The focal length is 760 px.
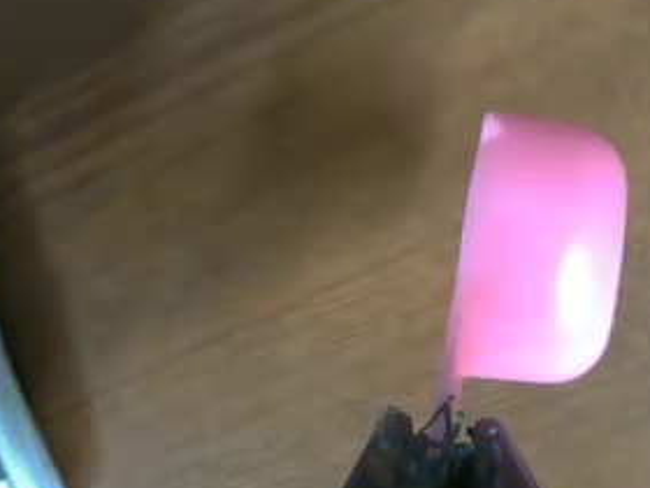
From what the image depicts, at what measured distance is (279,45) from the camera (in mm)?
240

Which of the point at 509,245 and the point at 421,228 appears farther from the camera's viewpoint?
the point at 421,228

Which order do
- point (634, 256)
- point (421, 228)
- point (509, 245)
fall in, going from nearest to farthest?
point (509, 245)
point (634, 256)
point (421, 228)

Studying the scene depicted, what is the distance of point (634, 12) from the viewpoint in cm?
19.7

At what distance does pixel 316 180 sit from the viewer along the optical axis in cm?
23.7

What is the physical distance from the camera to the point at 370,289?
0.764 feet

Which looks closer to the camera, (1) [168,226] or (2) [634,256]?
(2) [634,256]

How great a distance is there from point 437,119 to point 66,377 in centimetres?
15.5

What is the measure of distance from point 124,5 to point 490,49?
127 millimetres

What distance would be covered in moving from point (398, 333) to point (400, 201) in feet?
0.131

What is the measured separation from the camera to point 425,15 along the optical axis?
221mm

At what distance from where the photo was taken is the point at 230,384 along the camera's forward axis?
25.3cm

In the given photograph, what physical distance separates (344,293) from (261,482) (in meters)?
0.066

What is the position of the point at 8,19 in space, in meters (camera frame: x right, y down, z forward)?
(-0.110, -0.079, 0.280)

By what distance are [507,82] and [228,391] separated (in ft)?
0.430

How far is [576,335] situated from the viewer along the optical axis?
0.374ft

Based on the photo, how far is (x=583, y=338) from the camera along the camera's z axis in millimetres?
115

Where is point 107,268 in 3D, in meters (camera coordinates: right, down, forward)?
(-0.071, 0.007, 0.269)

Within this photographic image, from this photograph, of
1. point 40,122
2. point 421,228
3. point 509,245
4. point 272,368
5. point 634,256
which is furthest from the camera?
point 40,122

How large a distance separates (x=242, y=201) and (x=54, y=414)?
0.331ft

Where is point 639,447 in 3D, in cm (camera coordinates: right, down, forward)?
(8.8, 5.7, 20.5)

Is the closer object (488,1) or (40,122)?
(488,1)

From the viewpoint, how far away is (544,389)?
0.214 metres
